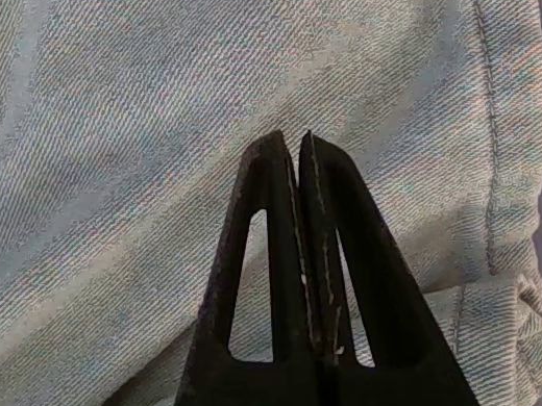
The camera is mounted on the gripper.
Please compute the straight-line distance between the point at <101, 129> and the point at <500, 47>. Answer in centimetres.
11.0 cm
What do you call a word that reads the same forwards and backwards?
A palindrome
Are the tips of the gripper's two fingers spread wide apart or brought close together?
The tips are brought close together.
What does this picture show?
A black two-fingered gripper is held over creased, light blue denim fabric with a line of stitching on the right.
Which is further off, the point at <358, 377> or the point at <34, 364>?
the point at <34, 364>
